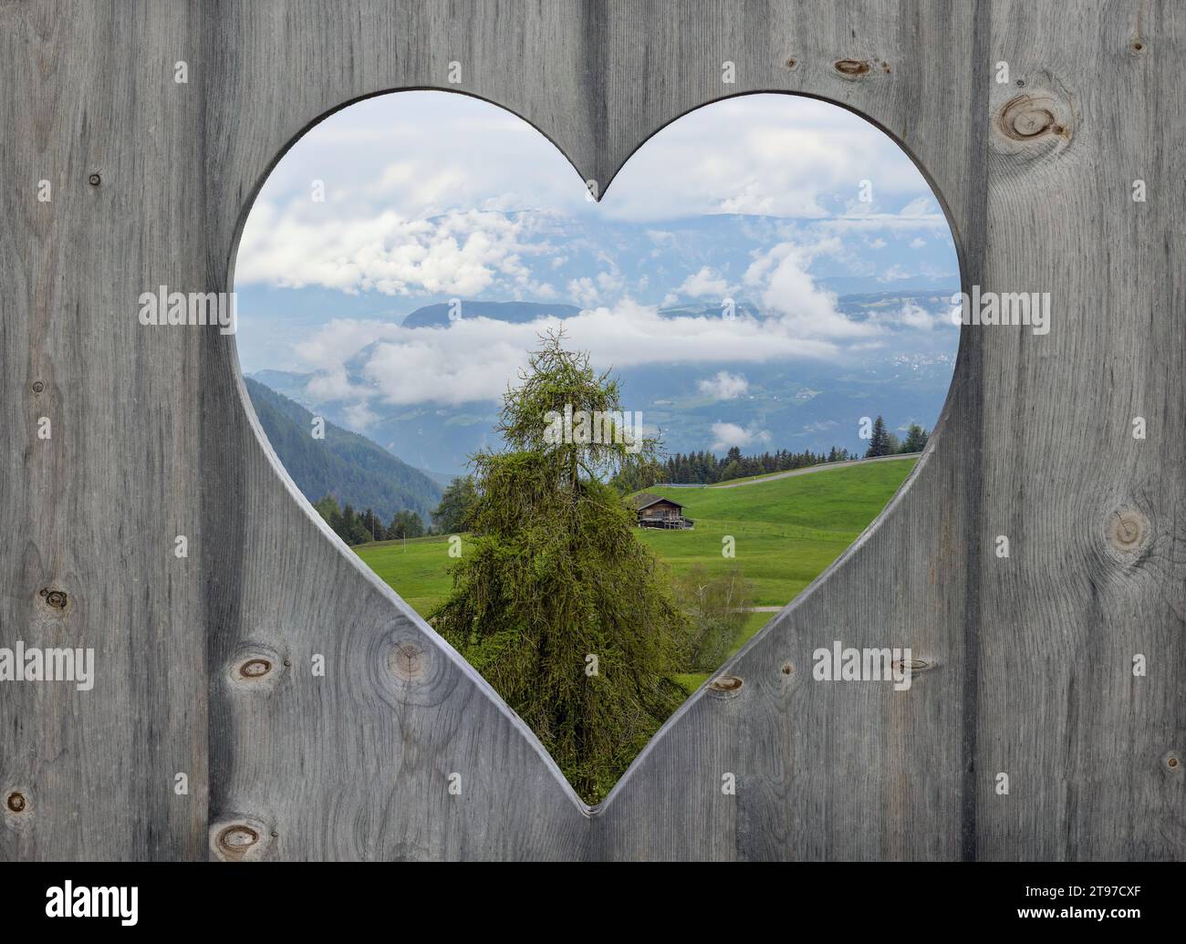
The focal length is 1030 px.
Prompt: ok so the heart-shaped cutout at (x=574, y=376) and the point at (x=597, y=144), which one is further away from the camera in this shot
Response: Farther: the heart-shaped cutout at (x=574, y=376)

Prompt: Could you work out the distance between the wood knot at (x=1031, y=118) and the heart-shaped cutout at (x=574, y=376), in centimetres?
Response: About 29.7 centimetres.

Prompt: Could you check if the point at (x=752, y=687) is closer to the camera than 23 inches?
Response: yep

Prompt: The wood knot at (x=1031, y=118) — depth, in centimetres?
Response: 42.3 centimetres.

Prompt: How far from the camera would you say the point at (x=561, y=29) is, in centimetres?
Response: Close to 41.8 centimetres.

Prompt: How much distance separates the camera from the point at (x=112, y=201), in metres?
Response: It's roughly 0.426 metres from the lens.

